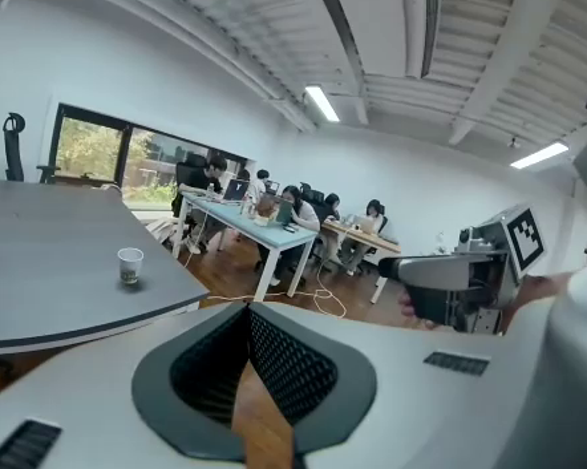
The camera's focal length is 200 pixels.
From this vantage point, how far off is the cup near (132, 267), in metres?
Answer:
Roughly 0.45 m
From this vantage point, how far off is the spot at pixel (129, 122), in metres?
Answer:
Roughly 1.65 m
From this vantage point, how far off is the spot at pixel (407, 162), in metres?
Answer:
Roughly 3.53 m
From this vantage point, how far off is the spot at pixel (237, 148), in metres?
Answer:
Roughly 3.32 m
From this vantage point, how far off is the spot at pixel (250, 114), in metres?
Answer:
Roughly 3.22 m
